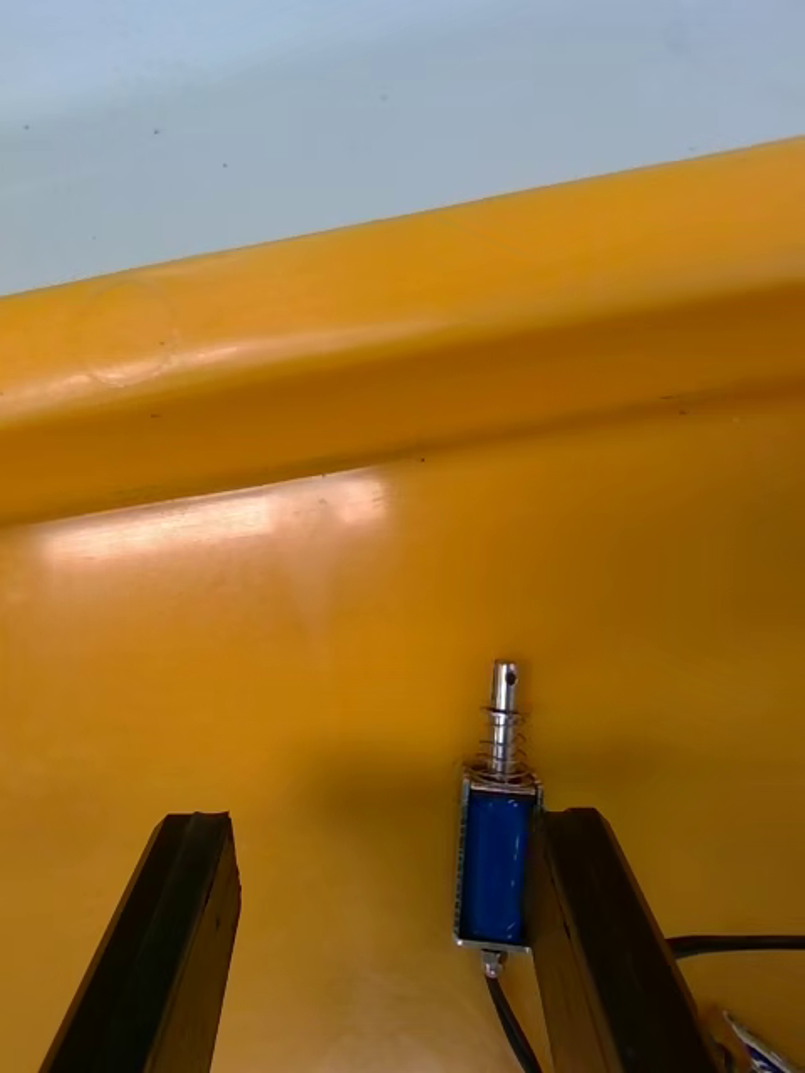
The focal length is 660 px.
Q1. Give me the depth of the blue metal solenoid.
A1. About 4.9 inches.

